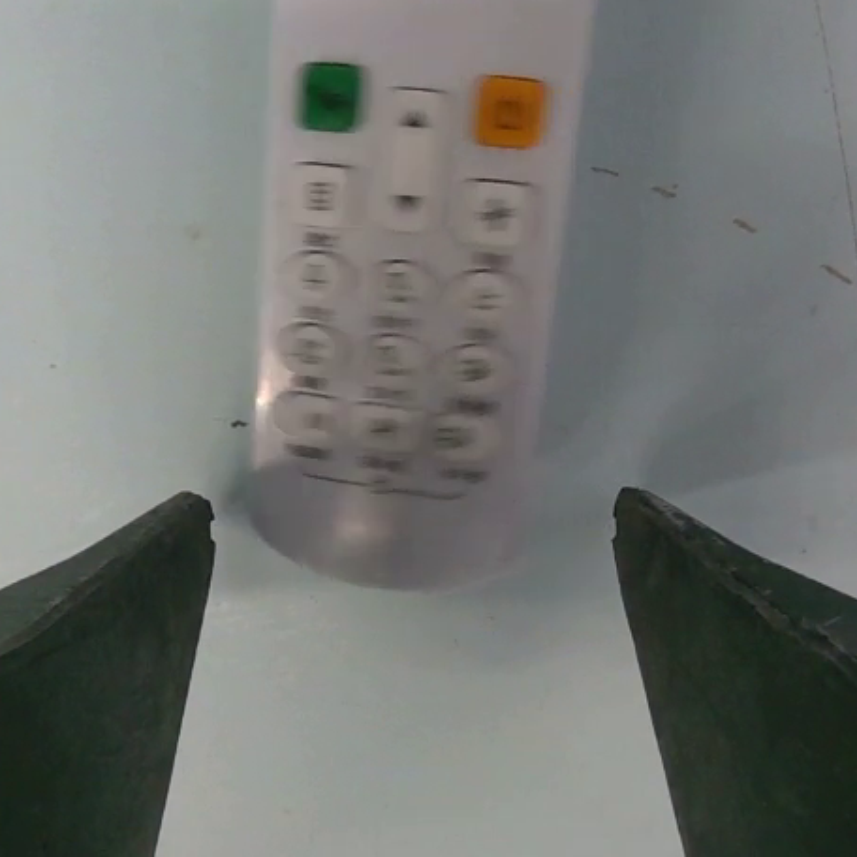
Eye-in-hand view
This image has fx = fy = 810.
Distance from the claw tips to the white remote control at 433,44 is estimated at 0.08m.
